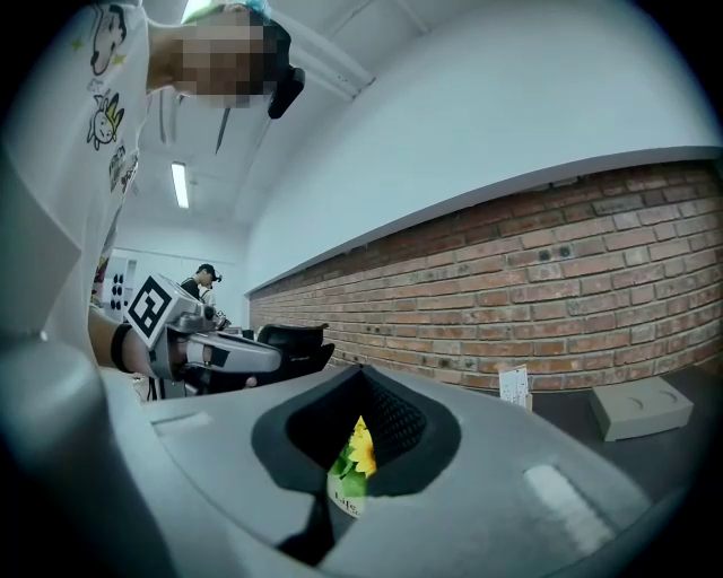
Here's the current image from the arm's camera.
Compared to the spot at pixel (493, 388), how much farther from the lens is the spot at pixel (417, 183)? 0.137 meters farther.
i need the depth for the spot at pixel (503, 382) The camera is 0.320 meters from the spot at pixel (503, 382).
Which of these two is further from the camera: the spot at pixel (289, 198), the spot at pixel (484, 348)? the spot at pixel (289, 198)
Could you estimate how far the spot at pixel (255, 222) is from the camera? I'd say 2.982 meters.
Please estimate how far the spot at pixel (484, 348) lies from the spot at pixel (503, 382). It comes to 0.191 meters.
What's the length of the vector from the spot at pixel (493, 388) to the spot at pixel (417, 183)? Roughly 0.799 meters in a straight line.
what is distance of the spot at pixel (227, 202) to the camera 2.583 meters from the camera.
